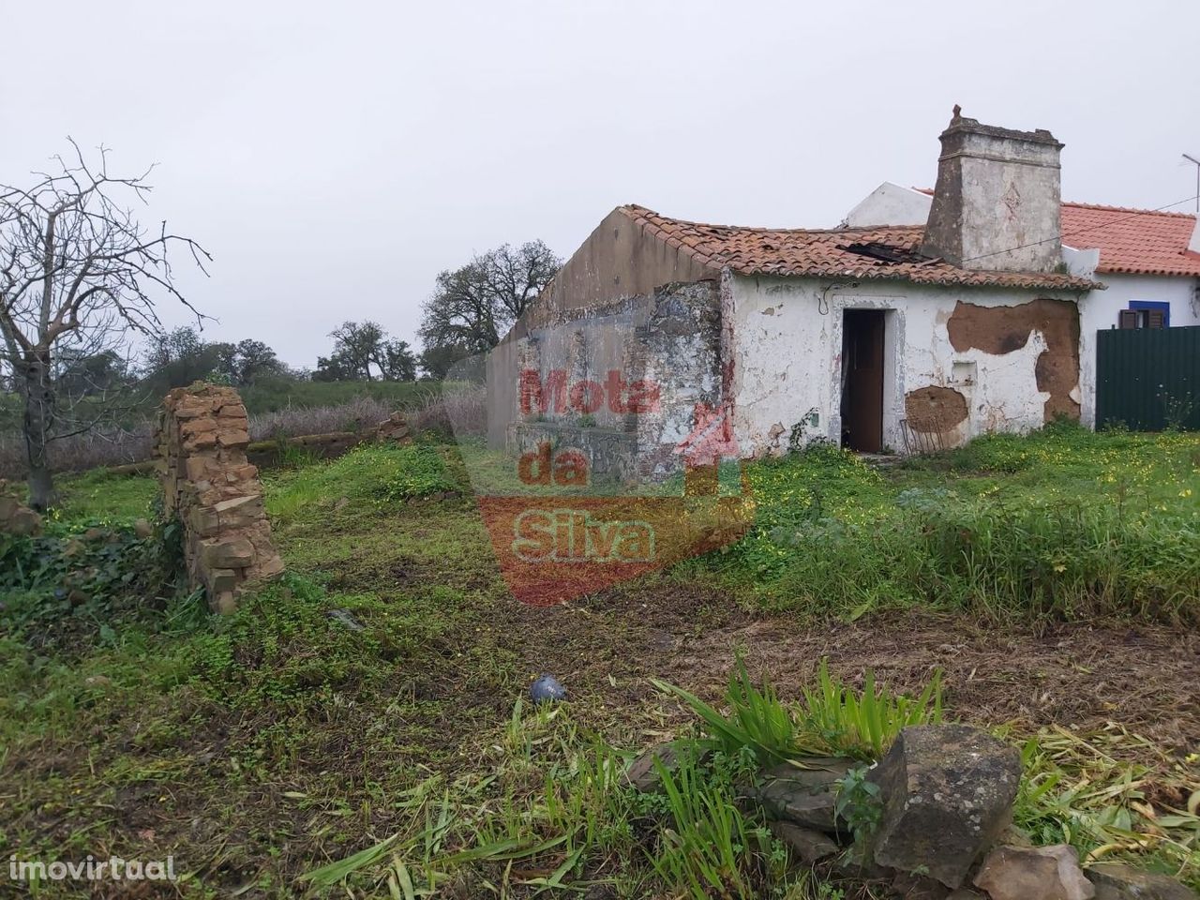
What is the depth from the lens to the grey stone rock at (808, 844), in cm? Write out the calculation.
Edges: (770, 826), (839, 849)
Real size across the line of sight ≈ 23.2 cm
Size in pixels = √((839 - 770)² + (849 - 826)²) = 73 px
Focal length ≈ 800 px
Distance = focal length · real size / size in pixels = 800 · 23.2 / 73 = 254.2 cm
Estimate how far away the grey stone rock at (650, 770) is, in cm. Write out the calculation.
Edges: (621, 782), (708, 746)
Real size across the line of sight ≈ 34.7 cm
Size in pixels = √((708 - 621)² + (782 - 746)²) = 94 px
Distance = focal length · real size / size in pixels = 800 · 34.7 / 94 = 295.3 cm
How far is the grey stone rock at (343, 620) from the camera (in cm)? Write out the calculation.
Edges: (330, 610), (363, 630)
Real size across the line of sight ≈ 22.3 cm
Size in pixels = √((363 - 330)² + (630 - 610)²) = 39 px
Distance = focal length · real size / size in pixels = 800 · 22.3 / 39 = 457.4 cm
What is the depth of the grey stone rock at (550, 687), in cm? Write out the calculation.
Edges: (529, 690), (566, 690)
Real size across the line of sight ≈ 18.3 cm
Size in pixels = 566 - 529 = 37 px
Distance = focal length · real size / size in pixels = 800 · 18.3 / 37 = 395.7 cm
